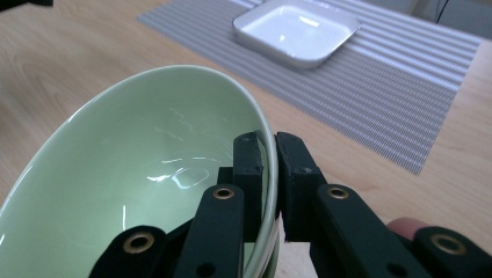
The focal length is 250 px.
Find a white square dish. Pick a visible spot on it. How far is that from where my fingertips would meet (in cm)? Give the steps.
Where the fingertips would meet: pixel (265, 158), depth ≈ 11.2 cm
White square dish: pixel (294, 30), depth ≈ 37.9 cm
Forward = object depth − fingertip depth = 37.9 − 11.2 = 26.7 cm
Right of the fingertips ≈ 6.5 cm
Down from the fingertips ≈ -17.3 cm
Straight-line distance = √(forward² + right² + down²) = √(26.7² + 6.5² + (-17.3)²) = 32.5 cm
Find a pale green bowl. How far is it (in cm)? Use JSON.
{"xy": [118, 175], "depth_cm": 17.4}
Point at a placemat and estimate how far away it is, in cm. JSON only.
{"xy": [378, 93], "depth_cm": 29.7}
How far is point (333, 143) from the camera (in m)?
0.253
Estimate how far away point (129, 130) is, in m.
0.171
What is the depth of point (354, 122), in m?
0.270
